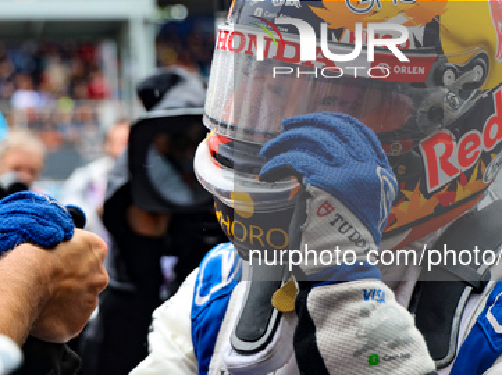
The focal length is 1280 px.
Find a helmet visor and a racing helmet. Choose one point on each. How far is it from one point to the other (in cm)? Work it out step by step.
Helmet visor: at (338, 90), depth ~ 125.7 cm
Racing helmet: at (374, 57), depth ~ 124.8 cm
Offset in the image plane ~ 4.7 cm
Depth offset = 125.7 - 124.8 = 0.9 cm
Straight-line distance = sqrt(offset in the image plane**2 + depth offset**2) = sqrt(4.7**2 + 0.9**2) = 4.8 cm
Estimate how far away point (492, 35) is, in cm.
128.3
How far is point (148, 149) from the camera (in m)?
1.83
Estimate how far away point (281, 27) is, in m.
1.28
